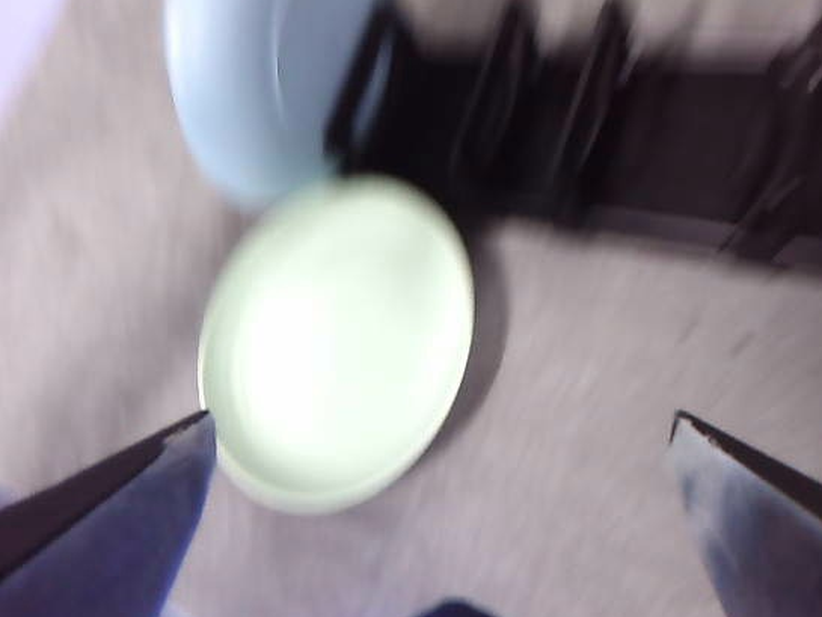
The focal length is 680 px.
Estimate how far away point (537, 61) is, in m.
0.41
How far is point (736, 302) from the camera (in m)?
0.33
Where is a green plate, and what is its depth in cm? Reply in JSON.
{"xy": [337, 332], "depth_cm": 44.5}
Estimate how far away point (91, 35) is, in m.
0.72
